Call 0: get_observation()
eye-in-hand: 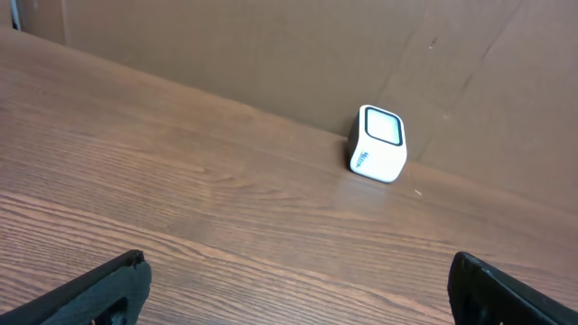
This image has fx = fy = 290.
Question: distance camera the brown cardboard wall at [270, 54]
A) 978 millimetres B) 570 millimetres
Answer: B

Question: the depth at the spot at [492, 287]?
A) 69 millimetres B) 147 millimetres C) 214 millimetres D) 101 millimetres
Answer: A

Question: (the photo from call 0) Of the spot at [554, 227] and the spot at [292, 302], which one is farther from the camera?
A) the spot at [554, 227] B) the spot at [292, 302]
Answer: A

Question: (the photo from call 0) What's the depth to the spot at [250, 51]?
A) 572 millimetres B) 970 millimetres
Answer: A

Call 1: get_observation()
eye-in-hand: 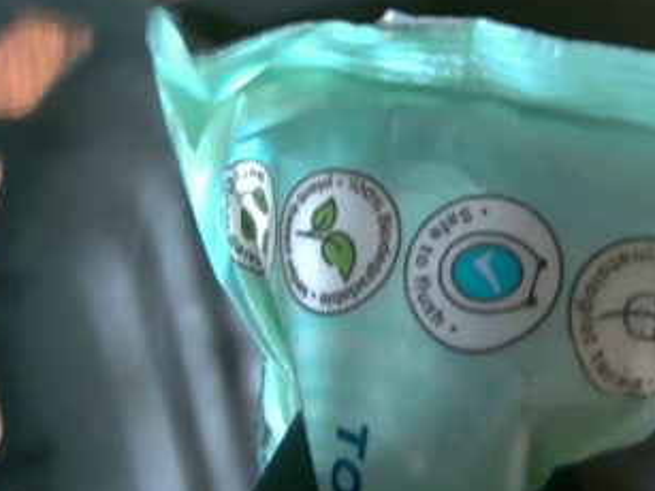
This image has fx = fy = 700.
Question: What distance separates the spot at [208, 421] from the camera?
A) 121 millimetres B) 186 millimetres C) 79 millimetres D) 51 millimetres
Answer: A

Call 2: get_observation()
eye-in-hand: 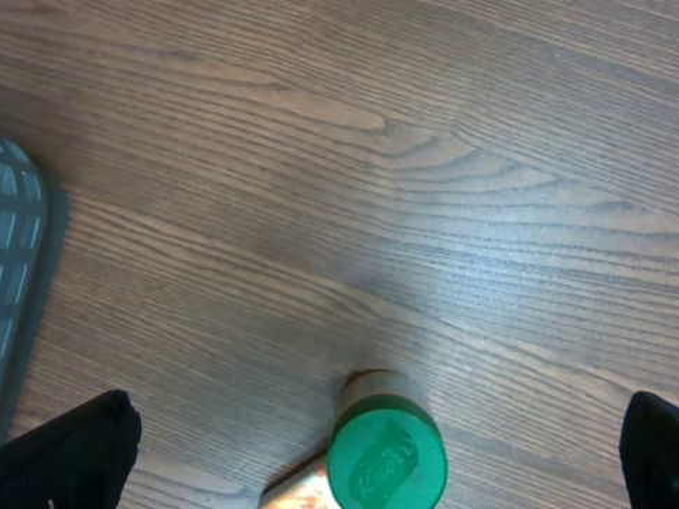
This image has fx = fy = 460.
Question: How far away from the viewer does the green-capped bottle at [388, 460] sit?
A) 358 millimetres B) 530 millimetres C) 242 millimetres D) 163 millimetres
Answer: C

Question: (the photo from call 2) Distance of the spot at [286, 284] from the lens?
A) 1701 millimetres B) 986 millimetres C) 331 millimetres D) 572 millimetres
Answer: C

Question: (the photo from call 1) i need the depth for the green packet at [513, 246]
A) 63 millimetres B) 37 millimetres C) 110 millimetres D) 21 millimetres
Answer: A

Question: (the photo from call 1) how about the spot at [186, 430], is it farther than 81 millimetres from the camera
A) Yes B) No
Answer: A

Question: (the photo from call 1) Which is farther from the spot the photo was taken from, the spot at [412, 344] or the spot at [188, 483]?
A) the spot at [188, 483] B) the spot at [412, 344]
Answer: A

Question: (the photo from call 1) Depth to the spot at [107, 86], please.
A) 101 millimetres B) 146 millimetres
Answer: A

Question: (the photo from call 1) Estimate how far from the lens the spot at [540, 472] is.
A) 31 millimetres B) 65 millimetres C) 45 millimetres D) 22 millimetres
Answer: B

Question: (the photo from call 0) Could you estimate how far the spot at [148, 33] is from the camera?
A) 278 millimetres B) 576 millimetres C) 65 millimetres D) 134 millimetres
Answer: B

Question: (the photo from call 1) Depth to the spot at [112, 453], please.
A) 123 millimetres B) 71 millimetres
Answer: A

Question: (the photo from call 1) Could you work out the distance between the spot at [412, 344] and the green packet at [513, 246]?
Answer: 13 millimetres

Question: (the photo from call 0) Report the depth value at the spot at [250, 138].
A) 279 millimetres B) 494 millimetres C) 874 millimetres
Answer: B

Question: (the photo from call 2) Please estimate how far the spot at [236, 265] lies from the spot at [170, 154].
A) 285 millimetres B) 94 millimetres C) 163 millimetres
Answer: B

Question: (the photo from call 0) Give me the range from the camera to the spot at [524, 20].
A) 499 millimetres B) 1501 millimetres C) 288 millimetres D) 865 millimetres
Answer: A

